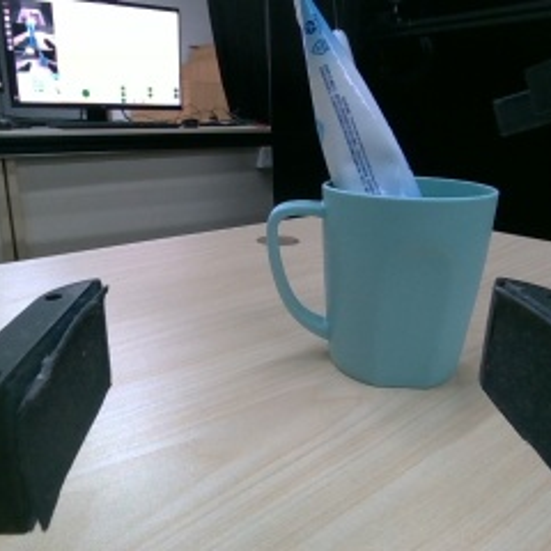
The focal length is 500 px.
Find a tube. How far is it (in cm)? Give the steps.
Pixel: (368, 166)
Edge pixels: (316, 118), (369, 92)
Size in pixels = √((369 - 316)² + (118 - 92)²) = 59 px
Actual size ≈ 3.0 cm
Distance from the camera = focal length · actual size / size in pixels = 500 · 3.0 / 59 = 25.4 cm
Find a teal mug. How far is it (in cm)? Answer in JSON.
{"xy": [405, 244], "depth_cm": 23.5}
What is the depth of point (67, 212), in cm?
149.0
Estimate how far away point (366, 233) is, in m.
0.234
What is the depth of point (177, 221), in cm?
173.6
